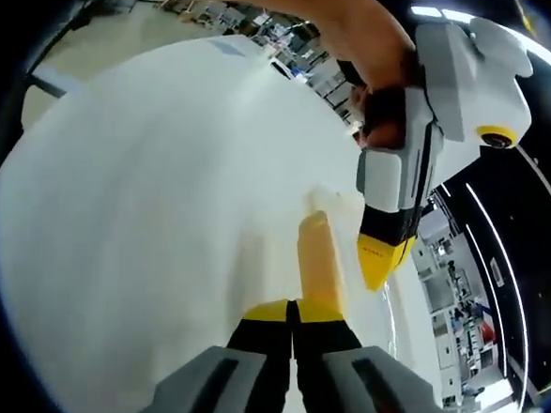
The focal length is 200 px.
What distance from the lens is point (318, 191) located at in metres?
0.36

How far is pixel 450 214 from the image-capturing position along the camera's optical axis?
435.2 centimetres

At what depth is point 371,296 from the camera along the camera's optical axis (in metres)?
0.30

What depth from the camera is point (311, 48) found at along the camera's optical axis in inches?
181.98

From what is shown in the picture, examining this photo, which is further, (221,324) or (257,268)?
(257,268)

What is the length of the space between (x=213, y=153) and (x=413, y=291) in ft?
2.41

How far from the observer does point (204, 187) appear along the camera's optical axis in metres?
0.19

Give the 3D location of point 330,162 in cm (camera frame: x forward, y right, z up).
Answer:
(53.2, 15.3, 12.3)

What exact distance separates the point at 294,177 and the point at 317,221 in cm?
18.4

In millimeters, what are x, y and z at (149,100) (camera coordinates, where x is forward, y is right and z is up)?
(184, -160, 132)

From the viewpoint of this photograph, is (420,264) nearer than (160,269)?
No

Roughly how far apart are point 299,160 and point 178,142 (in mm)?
248

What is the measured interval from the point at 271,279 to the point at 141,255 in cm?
12.0

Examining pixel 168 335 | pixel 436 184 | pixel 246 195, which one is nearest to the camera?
pixel 168 335

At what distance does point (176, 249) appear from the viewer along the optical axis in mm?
134

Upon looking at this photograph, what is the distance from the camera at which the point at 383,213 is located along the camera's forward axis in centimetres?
9.6

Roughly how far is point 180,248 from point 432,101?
18.5 centimetres

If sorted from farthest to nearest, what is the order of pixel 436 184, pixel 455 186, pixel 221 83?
pixel 455 186
pixel 436 184
pixel 221 83

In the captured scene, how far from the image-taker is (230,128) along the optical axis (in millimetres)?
273

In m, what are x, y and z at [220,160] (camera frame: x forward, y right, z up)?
(0.222, -0.065, 0.054)

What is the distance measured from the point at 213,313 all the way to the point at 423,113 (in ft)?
0.59

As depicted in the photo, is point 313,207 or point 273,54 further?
point 273,54

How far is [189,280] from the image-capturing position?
0.421 feet
